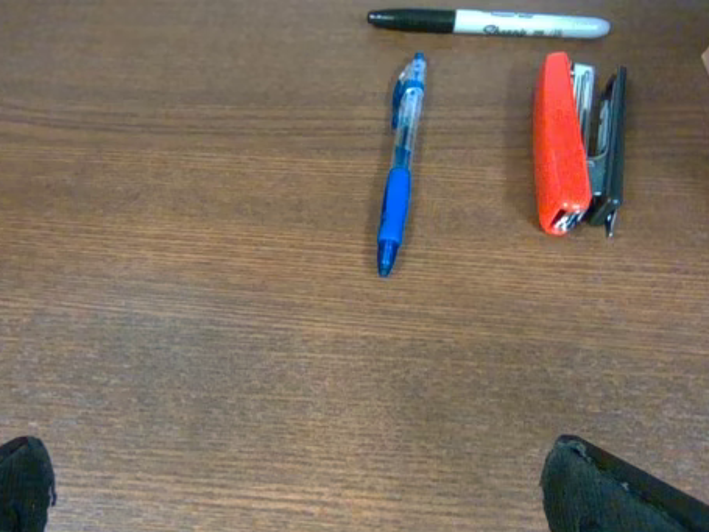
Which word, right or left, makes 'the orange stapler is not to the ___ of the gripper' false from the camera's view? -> right
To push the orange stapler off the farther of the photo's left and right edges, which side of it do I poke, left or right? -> right
